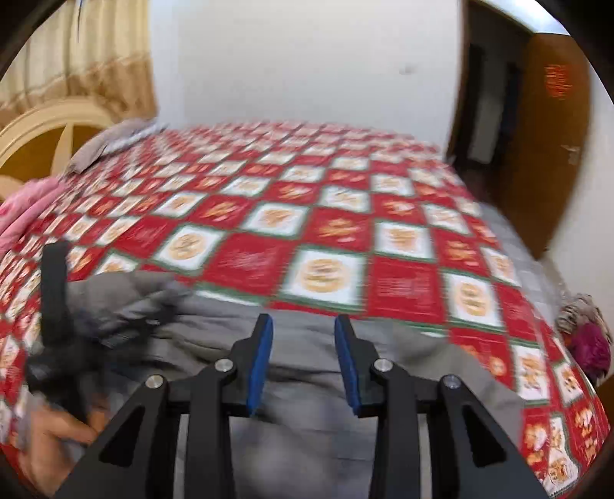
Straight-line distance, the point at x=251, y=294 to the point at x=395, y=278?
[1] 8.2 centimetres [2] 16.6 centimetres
[2] 16.6 centimetres
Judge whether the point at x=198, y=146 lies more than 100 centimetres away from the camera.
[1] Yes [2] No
[2] No
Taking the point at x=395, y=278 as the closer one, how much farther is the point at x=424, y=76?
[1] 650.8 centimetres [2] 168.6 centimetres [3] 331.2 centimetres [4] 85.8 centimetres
[4] 85.8 centimetres
